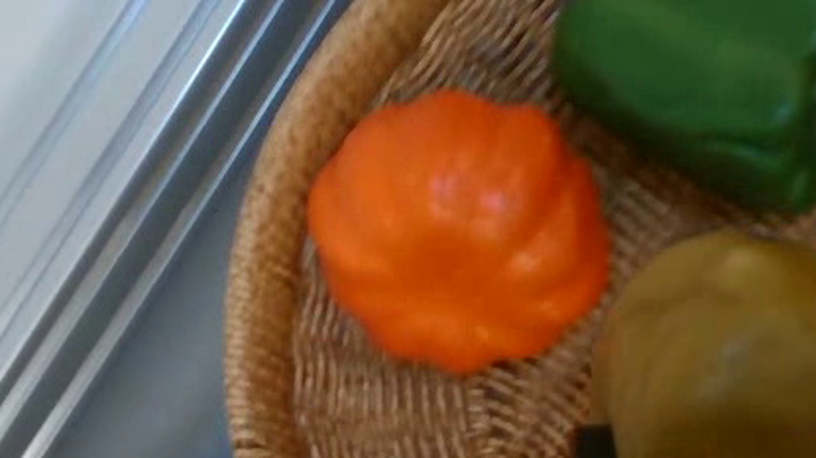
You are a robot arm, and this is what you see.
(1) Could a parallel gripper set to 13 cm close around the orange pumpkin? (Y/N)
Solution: Y
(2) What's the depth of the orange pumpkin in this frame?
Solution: 31.2 cm
